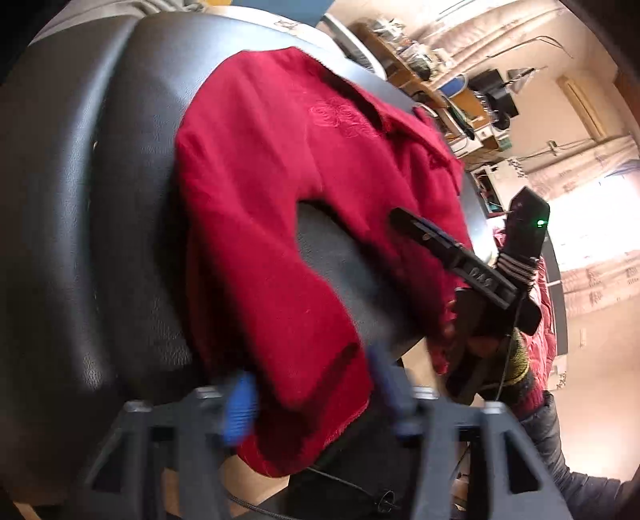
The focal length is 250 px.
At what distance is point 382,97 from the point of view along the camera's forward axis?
1.442 feet

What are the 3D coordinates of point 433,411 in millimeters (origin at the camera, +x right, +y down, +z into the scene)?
(38, 43, 64)

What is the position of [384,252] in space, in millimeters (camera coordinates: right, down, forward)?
(72, -27, 246)

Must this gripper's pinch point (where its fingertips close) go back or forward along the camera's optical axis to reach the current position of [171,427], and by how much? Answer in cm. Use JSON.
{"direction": "back", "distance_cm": 7.4}

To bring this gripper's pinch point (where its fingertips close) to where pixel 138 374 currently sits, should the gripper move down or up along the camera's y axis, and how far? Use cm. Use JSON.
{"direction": "down", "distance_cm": 2.1}

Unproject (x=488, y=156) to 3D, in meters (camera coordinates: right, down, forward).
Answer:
(2.034, -1.428, 2.077)

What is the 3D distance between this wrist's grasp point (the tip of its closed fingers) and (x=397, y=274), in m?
0.157

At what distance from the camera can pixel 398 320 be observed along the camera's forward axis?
0.245m

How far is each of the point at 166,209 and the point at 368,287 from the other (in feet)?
0.610

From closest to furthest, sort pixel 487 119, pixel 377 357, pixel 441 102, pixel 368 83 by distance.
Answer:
pixel 377 357, pixel 368 83, pixel 441 102, pixel 487 119

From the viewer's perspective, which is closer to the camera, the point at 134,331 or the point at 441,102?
the point at 134,331

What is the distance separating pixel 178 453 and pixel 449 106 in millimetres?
1945

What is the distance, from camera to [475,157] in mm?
2112

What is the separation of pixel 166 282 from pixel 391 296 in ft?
0.681

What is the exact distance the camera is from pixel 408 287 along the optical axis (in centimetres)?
25.7

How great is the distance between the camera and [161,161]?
14.3 cm

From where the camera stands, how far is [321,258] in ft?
0.680

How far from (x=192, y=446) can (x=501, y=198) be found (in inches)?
121.77

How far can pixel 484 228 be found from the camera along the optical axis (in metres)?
0.633

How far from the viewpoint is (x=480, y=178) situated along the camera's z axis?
2.155 metres

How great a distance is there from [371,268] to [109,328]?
0.224 metres

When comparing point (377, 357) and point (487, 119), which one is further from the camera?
point (487, 119)

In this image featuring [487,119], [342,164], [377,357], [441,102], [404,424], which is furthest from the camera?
[487,119]

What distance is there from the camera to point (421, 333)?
26.3cm

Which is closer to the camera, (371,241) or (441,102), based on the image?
(371,241)

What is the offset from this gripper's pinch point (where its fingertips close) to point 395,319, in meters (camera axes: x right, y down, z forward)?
(0.083, 0.008, 0.112)

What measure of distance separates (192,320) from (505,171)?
3.112m
